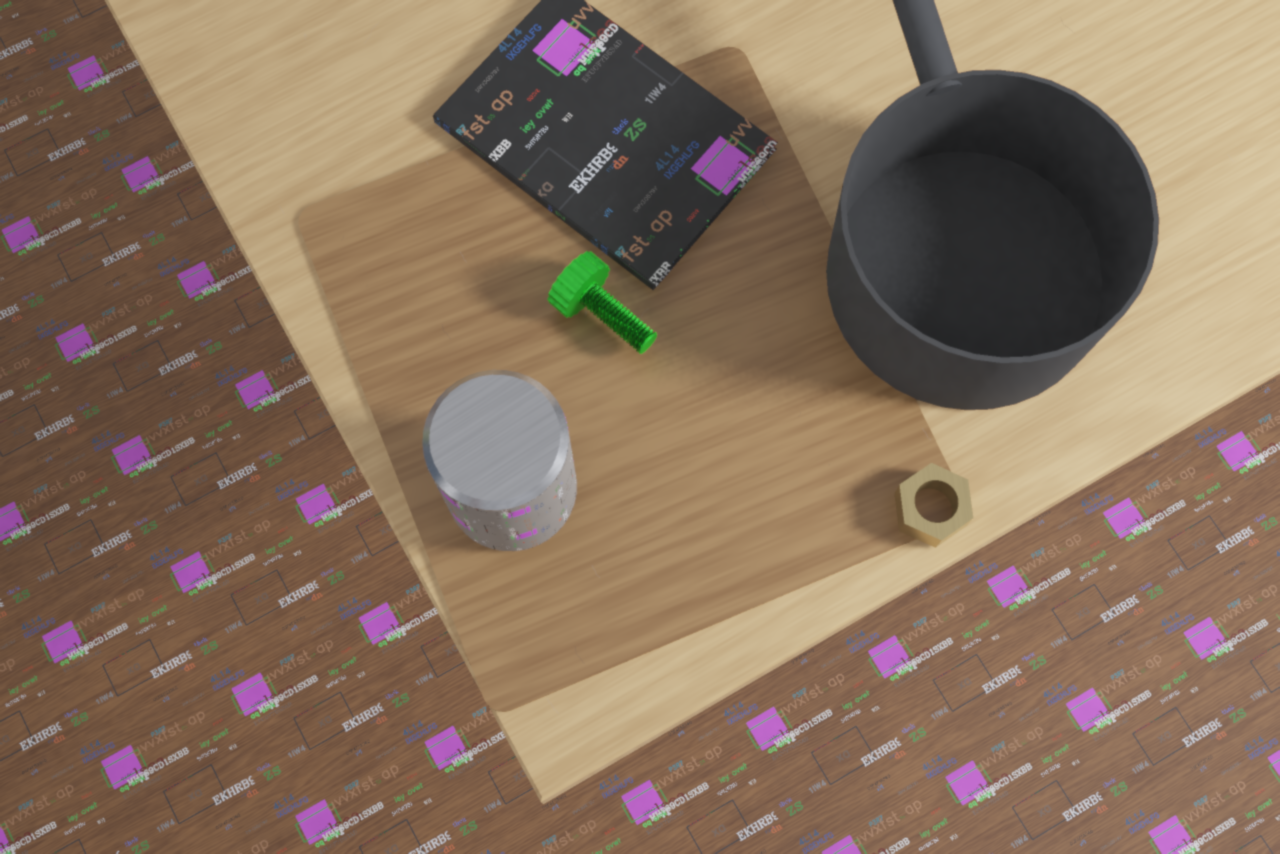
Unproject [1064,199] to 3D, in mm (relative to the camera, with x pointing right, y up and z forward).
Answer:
(254, 136, 955)

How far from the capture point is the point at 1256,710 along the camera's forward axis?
1.695m

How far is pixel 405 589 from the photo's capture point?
1.733 m

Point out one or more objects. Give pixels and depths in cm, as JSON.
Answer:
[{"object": "book", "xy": [606, 135], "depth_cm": 96.1}, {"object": "nut", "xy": [943, 484], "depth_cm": 89.5}]

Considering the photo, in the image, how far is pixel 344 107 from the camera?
0.980m

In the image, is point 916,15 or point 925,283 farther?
point 925,283

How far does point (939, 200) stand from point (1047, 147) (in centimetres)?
6.9

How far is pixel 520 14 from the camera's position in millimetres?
997

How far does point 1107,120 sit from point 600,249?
296 millimetres

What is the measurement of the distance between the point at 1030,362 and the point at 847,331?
124 millimetres

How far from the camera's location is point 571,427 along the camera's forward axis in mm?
920

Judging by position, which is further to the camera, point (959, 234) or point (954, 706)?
point (954, 706)

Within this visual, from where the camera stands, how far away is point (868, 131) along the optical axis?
0.867 m

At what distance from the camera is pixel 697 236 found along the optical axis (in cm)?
95.2

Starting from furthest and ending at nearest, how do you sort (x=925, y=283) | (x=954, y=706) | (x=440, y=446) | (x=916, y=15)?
(x=954, y=706) > (x=925, y=283) > (x=916, y=15) > (x=440, y=446)

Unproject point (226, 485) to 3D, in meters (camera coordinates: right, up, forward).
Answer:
(-0.457, -0.065, 1.766)

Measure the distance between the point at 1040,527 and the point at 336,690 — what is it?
78.3 cm

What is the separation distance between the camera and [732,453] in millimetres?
916
